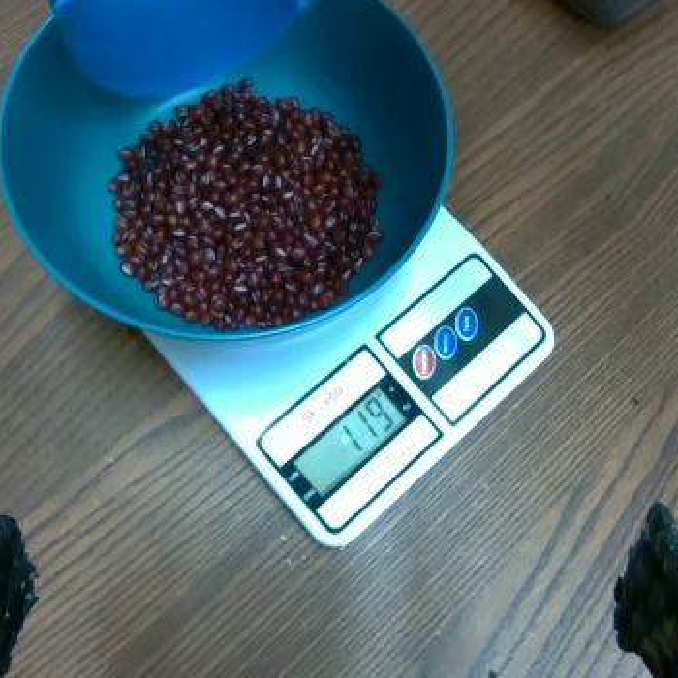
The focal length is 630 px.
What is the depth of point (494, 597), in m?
0.28
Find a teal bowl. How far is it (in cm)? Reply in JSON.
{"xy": [349, 64], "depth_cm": 28.5}
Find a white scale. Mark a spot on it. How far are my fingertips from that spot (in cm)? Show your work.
Where the fingertips would meet: pixel (332, 554), depth ~ 9.5 cm
White scale: pixel (345, 400), depth ~ 28.9 cm
Forward = object depth - fingertip depth = 28.9 - 9.5 = 19.4 cm
Right of the fingertips ~ 0.4 cm
Down from the fingertips ~ -0.2 cm
Straight-line distance = sqrt(forward**2 + right**2 + down**2) = sqrt(19.4**2 + 0.4**2 + (-0.2)**2) = 19.4 cm
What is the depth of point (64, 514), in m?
0.28
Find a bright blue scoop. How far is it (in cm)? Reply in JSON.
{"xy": [161, 35], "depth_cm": 27.6}
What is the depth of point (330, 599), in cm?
28.1
